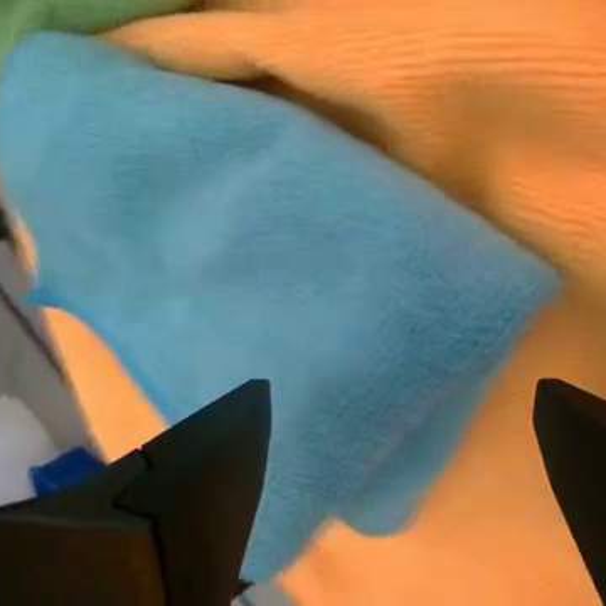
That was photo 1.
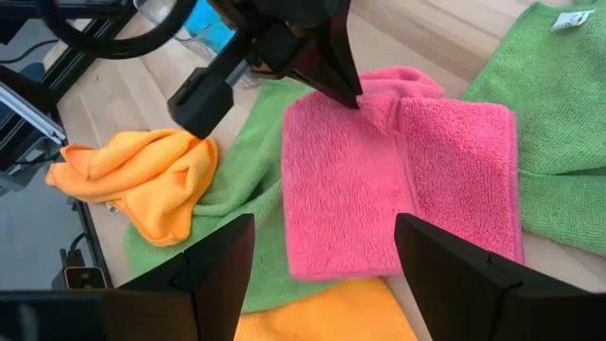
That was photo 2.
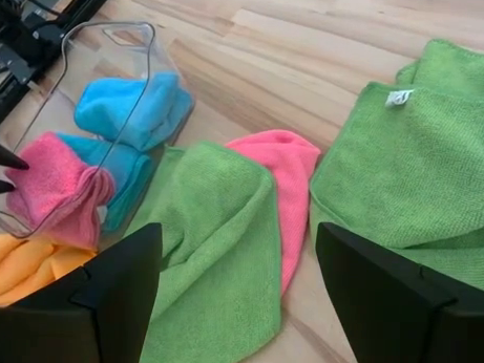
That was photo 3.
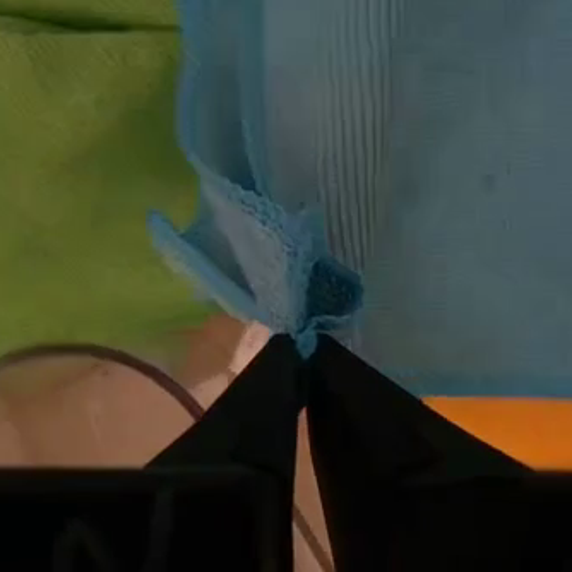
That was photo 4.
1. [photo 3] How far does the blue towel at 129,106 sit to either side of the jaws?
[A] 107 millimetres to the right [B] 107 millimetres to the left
[B]
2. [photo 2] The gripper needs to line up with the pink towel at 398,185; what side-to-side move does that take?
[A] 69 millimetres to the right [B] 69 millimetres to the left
[A]
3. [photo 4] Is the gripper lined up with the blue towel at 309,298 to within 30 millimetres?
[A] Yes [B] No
[A]
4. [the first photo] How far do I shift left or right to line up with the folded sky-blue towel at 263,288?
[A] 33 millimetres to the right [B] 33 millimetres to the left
[B]
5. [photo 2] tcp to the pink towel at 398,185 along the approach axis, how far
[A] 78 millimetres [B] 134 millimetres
[B]
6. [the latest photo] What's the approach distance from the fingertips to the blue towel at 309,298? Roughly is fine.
5 millimetres
